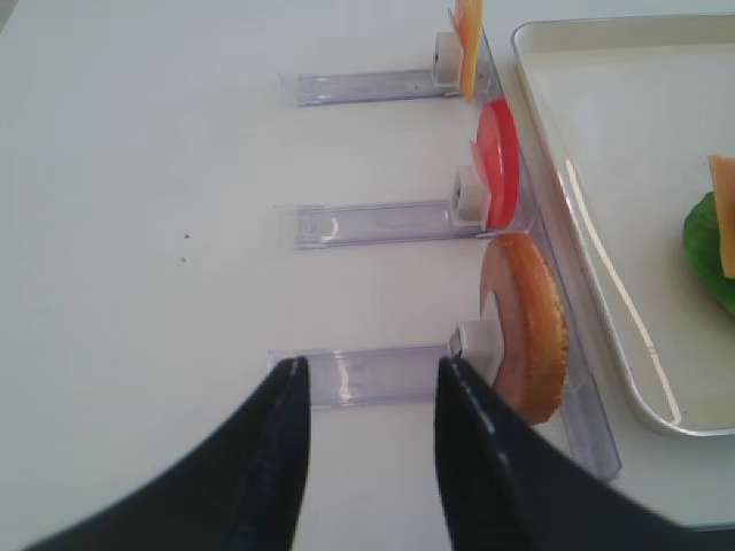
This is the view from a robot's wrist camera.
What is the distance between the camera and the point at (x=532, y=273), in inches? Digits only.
9.8
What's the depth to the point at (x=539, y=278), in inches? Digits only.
9.6
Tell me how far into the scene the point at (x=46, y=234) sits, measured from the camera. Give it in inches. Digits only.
16.9
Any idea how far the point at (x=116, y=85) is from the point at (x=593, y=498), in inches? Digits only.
21.9
